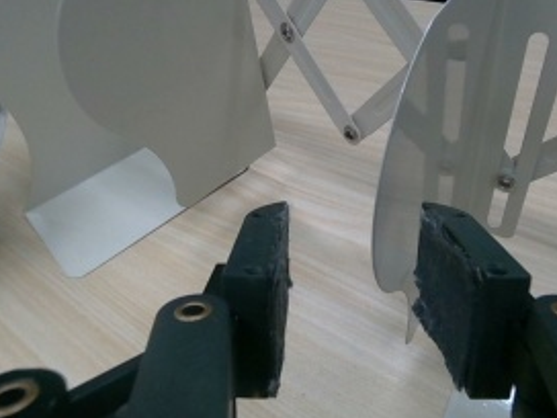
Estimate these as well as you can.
From the camera's viewpoint, is the spot at (293, 363) closer in than the spot at (347, 13)?
Answer:
Yes.
What's the straight distance from the spot at (347, 13) over to the spot at (512, 5), in millimetres? Number only.
Answer:
387
How far are the spot at (519, 29) and the spot at (160, 216) from each other, in millimetres? Number only.
Answer:
227
Give me the depth of the spot at (146, 185). Use millimetres. Number only.
Answer:
320
